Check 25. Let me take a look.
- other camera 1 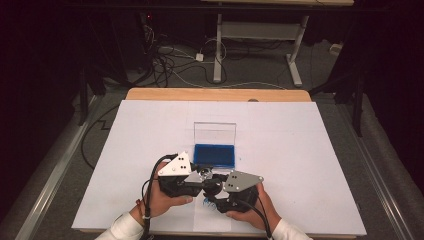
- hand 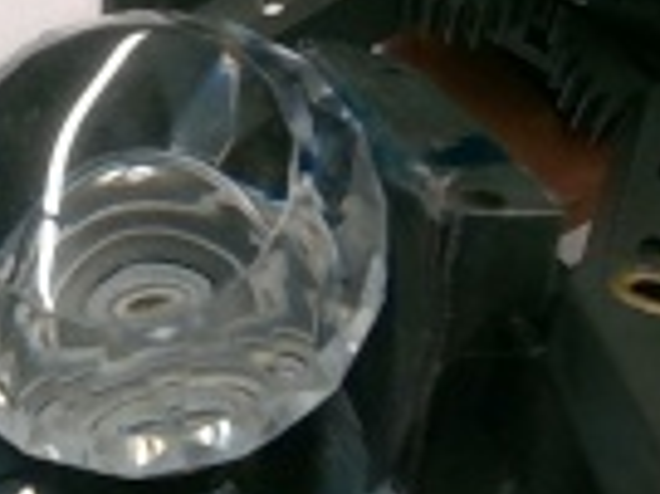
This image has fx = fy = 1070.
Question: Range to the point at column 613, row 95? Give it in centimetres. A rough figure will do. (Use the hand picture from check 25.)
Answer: approx. 15 cm

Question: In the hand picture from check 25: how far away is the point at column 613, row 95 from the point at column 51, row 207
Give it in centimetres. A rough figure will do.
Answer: approx. 9 cm

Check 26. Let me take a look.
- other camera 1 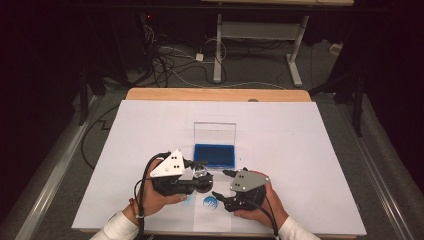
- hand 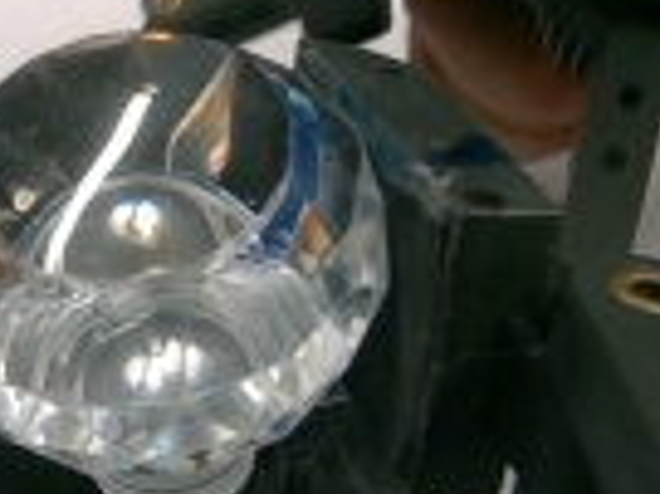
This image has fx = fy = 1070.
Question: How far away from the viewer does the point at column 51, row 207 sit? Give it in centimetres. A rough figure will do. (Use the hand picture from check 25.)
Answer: approx. 8 cm

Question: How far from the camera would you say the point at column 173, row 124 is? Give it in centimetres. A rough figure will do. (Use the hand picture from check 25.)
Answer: approx. 8 cm

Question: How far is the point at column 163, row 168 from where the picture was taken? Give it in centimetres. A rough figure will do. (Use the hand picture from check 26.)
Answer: approx. 8 cm

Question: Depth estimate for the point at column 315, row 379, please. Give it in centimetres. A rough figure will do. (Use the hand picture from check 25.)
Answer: approx. 8 cm

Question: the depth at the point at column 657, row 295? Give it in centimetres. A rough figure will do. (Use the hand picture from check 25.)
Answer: approx. 9 cm

